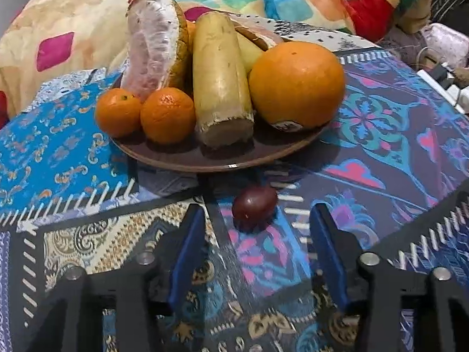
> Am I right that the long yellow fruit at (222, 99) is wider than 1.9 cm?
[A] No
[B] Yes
[B] Yes
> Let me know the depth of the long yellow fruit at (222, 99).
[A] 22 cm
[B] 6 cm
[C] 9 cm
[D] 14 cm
[D] 14 cm
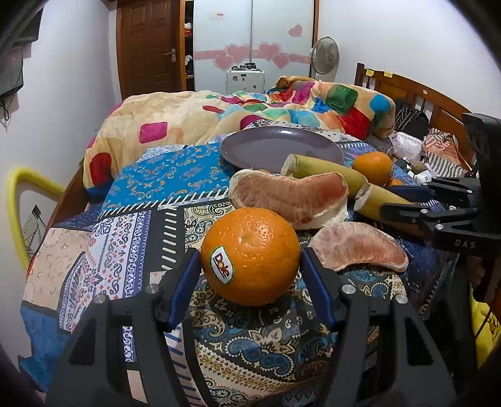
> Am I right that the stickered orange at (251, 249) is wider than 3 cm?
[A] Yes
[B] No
[A] Yes
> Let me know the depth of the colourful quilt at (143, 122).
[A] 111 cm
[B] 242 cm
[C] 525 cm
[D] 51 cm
[D] 51 cm
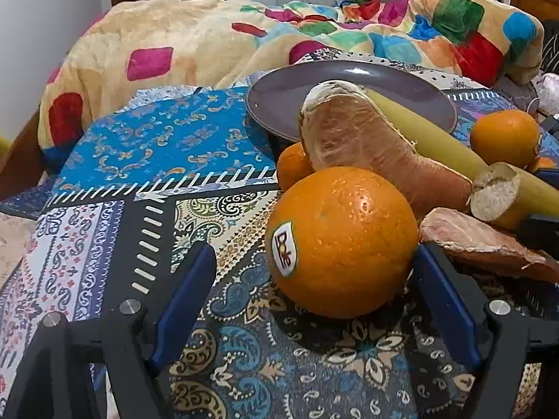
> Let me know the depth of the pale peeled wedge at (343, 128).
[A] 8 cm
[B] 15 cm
[B] 15 cm
